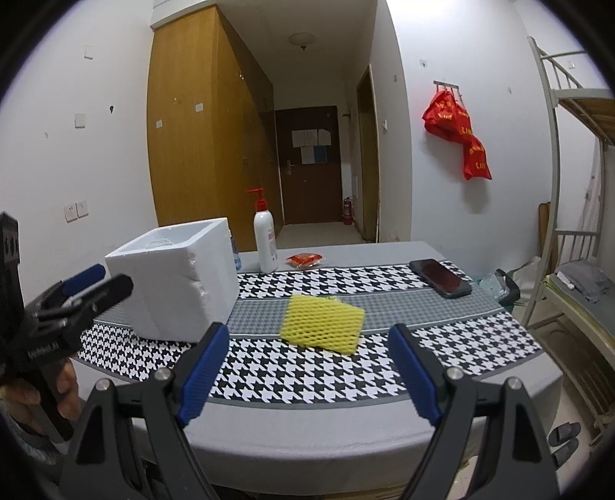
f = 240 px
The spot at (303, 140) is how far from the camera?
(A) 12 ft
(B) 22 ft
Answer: (A) 12 ft
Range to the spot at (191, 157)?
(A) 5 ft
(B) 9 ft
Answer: (A) 5 ft
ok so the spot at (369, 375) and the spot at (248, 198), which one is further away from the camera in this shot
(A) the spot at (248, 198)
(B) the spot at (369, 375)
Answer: (A) the spot at (248, 198)
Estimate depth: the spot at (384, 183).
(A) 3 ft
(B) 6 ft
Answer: (B) 6 ft
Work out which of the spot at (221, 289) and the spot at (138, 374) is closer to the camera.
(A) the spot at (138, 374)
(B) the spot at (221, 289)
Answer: (A) the spot at (138, 374)
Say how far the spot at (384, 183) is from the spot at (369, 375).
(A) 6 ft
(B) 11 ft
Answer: (A) 6 ft
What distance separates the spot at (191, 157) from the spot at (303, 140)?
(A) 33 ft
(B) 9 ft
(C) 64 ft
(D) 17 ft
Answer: (B) 9 ft
